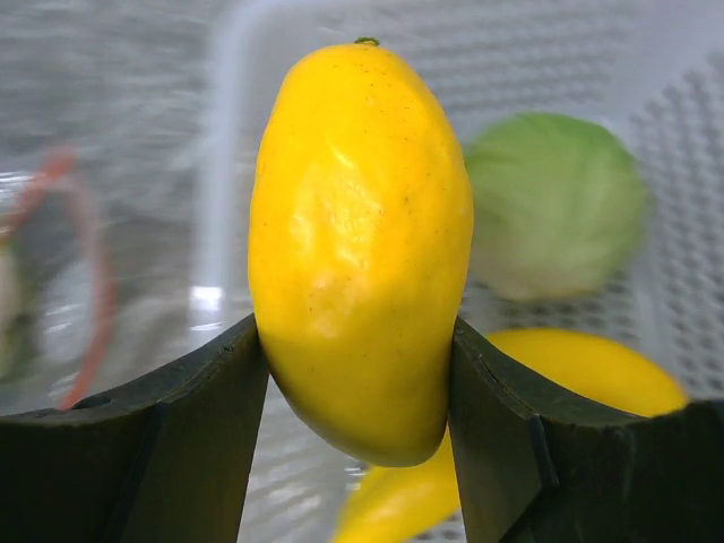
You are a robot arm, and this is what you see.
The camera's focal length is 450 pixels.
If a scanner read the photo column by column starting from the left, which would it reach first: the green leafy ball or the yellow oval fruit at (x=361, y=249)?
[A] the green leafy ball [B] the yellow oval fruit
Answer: B
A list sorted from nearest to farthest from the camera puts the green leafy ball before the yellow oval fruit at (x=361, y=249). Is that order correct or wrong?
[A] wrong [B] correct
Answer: A
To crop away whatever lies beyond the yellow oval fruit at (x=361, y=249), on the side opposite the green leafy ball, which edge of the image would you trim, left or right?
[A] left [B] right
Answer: A
